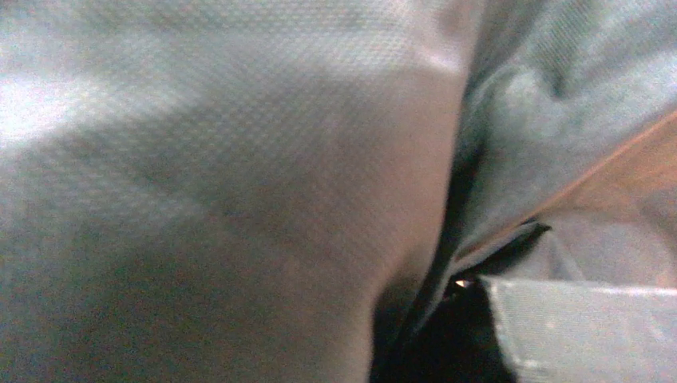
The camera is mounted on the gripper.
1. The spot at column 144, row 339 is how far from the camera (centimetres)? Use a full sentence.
The spot at column 144, row 339 has a depth from the camera of 3.2 cm.
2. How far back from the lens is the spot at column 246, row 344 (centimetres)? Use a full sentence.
From where the picture was taken, the spot at column 246, row 344 is about 3.1 cm away.
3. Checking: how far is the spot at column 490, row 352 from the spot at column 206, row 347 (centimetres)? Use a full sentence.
As the crow flies, the spot at column 490, row 352 to the spot at column 206, row 347 is 2.5 cm.
